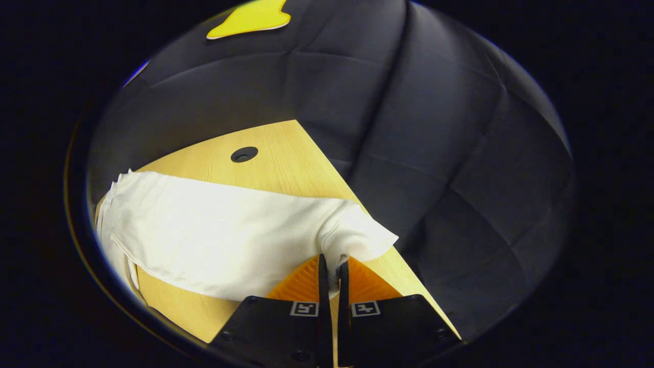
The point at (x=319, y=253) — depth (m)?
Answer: around 0.148 m
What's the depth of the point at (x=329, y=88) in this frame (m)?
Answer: around 0.327 m
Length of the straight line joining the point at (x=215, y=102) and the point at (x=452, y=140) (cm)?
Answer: around 56.6 cm
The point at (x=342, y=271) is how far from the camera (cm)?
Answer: around 11.1 cm
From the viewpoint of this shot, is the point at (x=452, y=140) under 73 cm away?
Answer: yes
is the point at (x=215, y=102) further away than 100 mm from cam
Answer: yes
